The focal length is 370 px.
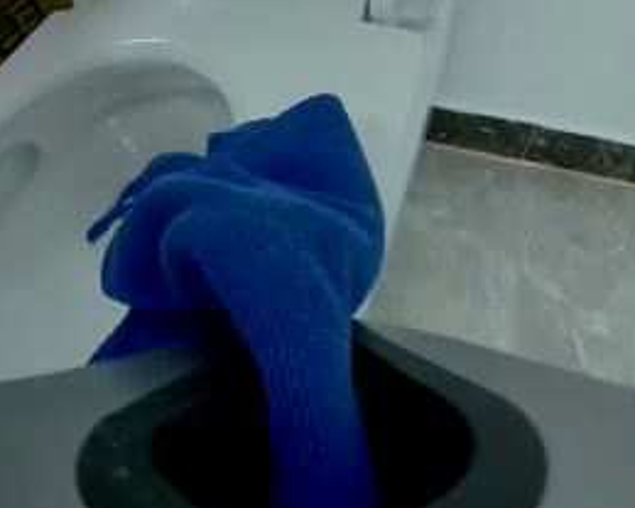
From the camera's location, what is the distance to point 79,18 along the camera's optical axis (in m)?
0.24

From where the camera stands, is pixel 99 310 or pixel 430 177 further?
pixel 430 177

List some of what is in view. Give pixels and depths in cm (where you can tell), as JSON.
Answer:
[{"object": "cloth", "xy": [273, 263]}, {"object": "bowl", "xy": [52, 175], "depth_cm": 31.3}]

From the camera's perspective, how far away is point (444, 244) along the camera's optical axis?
582mm

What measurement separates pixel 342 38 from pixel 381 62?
30 mm

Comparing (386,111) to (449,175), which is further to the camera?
(449,175)

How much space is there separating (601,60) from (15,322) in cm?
75.8

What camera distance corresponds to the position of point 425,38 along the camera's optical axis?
204mm

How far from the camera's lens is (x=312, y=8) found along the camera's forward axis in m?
0.19

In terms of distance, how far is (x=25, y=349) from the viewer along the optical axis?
0.29 m

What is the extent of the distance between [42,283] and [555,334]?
62.7 cm

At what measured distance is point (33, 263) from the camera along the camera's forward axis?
1.010ft

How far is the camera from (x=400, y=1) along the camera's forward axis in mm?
181

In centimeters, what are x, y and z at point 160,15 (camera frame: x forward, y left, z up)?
(22.0, 11.8, 16.8)

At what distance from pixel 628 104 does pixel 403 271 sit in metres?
0.44

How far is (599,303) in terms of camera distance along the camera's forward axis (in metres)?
0.50

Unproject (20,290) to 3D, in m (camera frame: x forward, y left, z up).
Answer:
(0.298, 0.270, -0.050)
